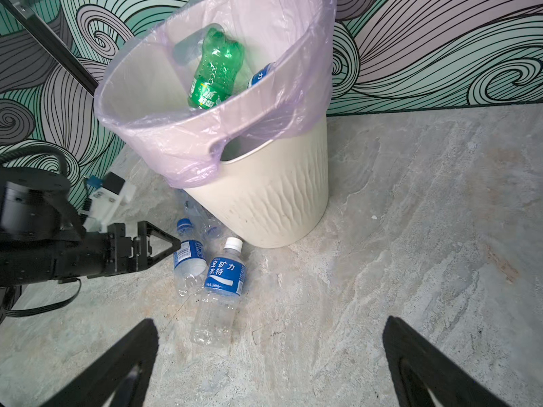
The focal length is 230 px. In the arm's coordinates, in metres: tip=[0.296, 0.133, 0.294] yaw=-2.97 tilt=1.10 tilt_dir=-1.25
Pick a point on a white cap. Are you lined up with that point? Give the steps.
White cap: pixel (234, 243)
Going straight down, the gripper lands at: (324, 358)
Error right in the picture ≈ -0.133 m
Error up in the picture ≈ 0.164 m
Picture right, in the arm's axes = (cos(yaw), sin(yaw)) = (cos(-2.97), sin(-2.97)) = (-0.985, -0.171)
Picture up, in the arm's axes = (-sin(yaw), cos(yaw)) = (0.171, -0.985)
Move = error right · picture right + error up · picture up = -0.133 · (-0.985, -0.171) + 0.164 · (0.171, -0.985) = (0.159, -0.139) m
Target = tip + move = (0.296, 0.133) + (0.159, -0.139) = (0.455, -0.006) m
Distance to move = √(0.159² + (-0.139)²) = 0.211 m
Lined up (within 0.02 m)? 0.211 ≥ 0.02, so no
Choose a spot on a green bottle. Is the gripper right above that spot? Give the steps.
Green bottle: pixel (223, 51)
Going straight down, the gripper lands at: (324, 358)
Error right in the picture ≈ -0.079 m
Error up in the picture ≈ 0.353 m
Picture right, in the arm's axes = (cos(yaw), sin(yaw)) = (cos(-2.97), sin(-2.97)) = (-0.985, -0.171)
Picture up, in the arm's axes = (-sin(yaw), cos(yaw)) = (0.171, -0.985)
Move = error right · picture right + error up · picture up = -0.079 · (-0.985, -0.171) + 0.353 · (0.171, -0.985) = (0.138, -0.334) m
Target = tip + move = (0.296, 0.133) + (0.138, -0.334) = (0.434, -0.201) m
Distance to move = √(0.138² + (-0.334)²) = 0.361 m
Lined up (within 0.02 m)? 0.361 ≥ 0.02, so no
